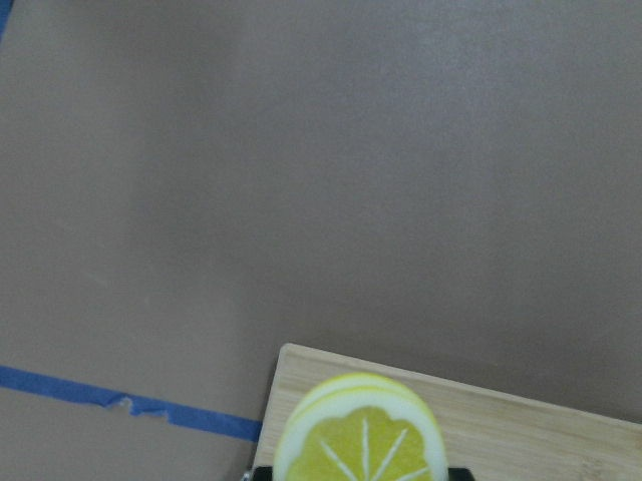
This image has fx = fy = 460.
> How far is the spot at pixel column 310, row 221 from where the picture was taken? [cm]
I'd estimate 25.0 centimetres.
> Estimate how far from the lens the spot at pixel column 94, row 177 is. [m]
Roughly 0.251 metres.
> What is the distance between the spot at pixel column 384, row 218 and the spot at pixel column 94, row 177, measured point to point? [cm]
Best guess: 15.8 centimetres.
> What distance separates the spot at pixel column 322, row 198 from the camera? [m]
0.252 metres.
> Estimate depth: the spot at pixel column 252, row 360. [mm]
It's about 239 millimetres away.
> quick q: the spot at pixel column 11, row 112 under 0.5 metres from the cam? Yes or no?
Yes.
